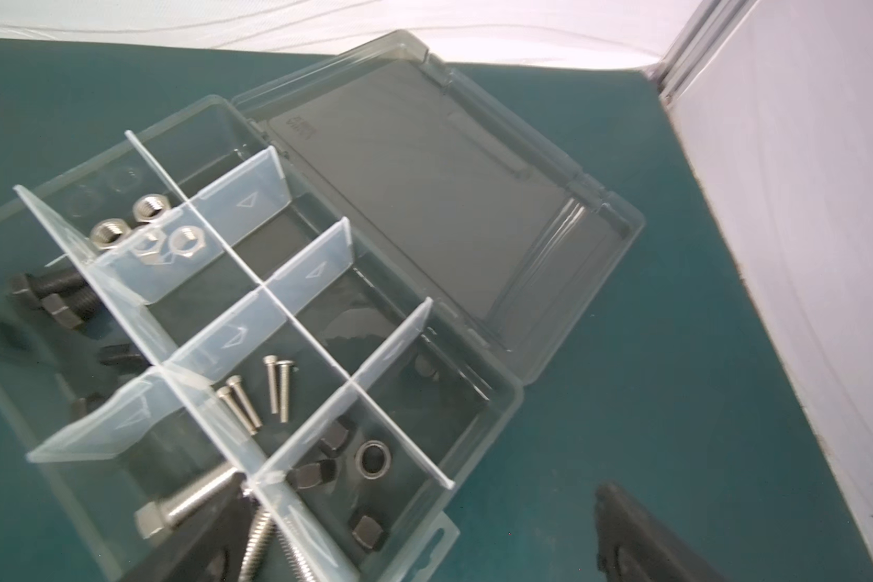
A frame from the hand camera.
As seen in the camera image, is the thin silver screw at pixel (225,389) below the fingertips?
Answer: no
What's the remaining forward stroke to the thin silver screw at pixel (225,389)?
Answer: about 124 mm
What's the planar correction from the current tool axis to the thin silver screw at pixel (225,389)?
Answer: 125 mm to the left, then 64 mm down
